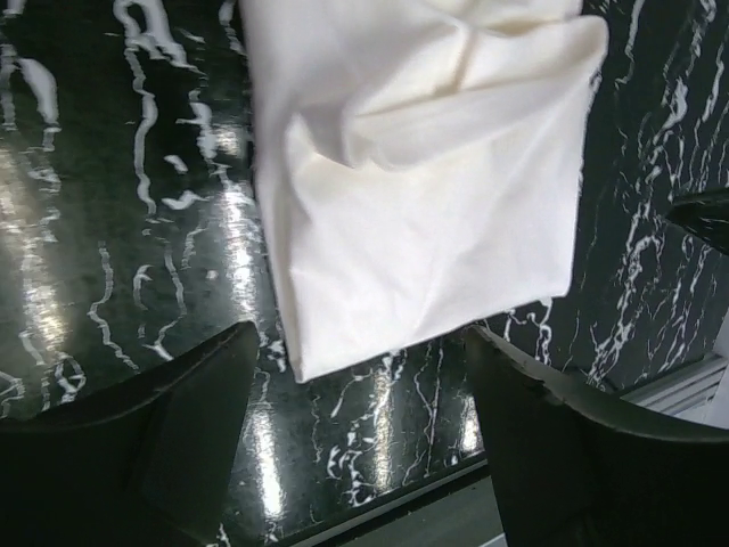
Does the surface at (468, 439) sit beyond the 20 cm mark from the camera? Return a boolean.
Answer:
true
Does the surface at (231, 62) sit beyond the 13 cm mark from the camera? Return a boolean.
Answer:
true
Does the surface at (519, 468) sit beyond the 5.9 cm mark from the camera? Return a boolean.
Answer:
true
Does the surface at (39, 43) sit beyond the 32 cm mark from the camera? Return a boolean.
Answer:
false
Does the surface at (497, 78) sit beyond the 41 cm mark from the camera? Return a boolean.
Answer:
false
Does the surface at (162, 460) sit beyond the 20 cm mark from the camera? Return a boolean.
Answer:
false
